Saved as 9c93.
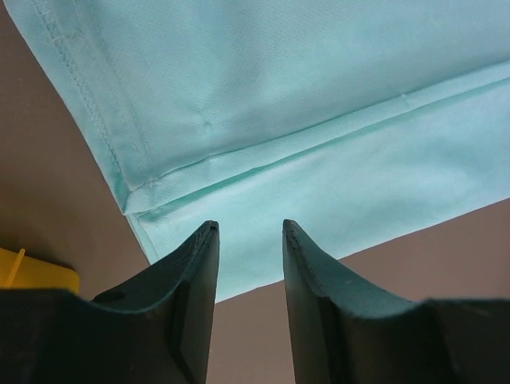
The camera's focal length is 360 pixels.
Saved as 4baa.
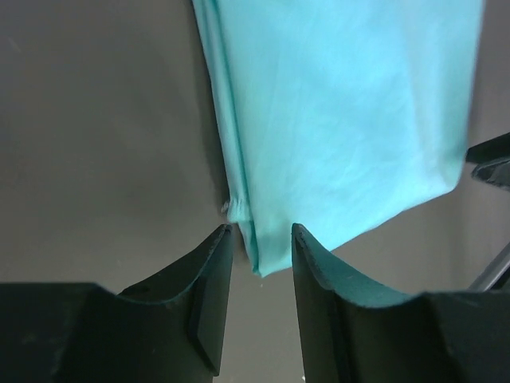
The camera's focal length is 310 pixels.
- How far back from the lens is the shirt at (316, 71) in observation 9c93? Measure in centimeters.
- About 19.3 cm.
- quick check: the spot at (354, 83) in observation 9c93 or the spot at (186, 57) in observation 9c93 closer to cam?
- The spot at (186, 57) in observation 9c93.
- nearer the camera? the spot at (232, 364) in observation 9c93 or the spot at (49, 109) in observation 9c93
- The spot at (49, 109) in observation 9c93.
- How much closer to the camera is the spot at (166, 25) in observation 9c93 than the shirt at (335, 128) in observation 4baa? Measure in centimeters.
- 3.3 cm.
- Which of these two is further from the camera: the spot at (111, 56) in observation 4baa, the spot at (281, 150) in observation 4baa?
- The spot at (281, 150) in observation 4baa.
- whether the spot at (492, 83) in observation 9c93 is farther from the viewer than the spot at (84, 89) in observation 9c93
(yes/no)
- Yes.
